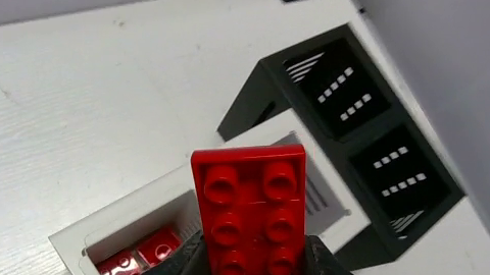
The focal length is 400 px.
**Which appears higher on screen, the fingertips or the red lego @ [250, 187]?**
the red lego @ [250, 187]

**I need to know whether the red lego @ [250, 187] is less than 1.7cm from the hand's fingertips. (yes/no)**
no

